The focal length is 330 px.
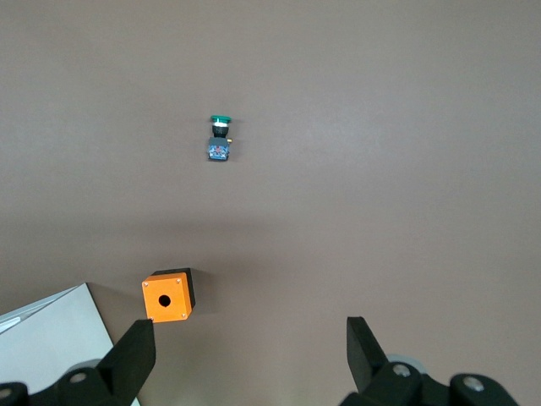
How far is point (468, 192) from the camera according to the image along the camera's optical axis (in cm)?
60.6

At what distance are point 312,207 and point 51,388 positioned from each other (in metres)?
0.54

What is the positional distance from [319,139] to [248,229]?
0.707 ft

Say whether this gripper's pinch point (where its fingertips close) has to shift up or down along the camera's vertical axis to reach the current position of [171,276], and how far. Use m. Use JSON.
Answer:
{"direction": "down", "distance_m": 0.072}

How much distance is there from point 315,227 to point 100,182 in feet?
1.38

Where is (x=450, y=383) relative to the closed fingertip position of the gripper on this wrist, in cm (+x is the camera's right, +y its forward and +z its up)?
(6.6, -6.3, 0.4)

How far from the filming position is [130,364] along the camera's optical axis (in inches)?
4.92

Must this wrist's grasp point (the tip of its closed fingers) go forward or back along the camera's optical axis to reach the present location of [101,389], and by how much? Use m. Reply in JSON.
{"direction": "back", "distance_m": 0.065}

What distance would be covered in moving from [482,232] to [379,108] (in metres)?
0.30

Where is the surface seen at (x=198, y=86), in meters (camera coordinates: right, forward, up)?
(-0.136, 0.596, 0.215)

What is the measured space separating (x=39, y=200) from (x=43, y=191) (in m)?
0.02

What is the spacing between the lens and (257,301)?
0.65 meters

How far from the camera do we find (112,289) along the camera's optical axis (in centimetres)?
64.9

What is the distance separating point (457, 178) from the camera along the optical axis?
1.980ft

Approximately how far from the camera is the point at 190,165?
0.61 metres

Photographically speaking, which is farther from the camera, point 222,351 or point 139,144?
point 222,351

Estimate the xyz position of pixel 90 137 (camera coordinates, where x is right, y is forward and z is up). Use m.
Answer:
(-0.345, 0.613, 0.126)

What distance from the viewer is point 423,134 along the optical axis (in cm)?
59.6

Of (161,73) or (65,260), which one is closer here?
(161,73)

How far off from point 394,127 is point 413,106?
0.05m

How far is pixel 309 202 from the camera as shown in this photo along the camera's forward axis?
24.30 inches

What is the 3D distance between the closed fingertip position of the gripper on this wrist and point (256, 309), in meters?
0.51

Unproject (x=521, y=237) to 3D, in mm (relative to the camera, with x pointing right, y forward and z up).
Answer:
(470, 613, -62)

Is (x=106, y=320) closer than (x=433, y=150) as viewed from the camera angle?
No

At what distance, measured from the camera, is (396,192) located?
2.002 ft
